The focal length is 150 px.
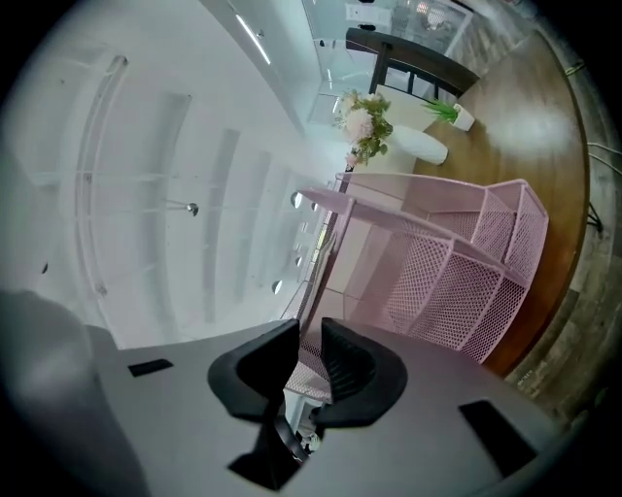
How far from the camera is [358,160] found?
379 millimetres

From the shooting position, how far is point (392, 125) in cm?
31.1

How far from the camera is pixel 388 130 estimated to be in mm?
314
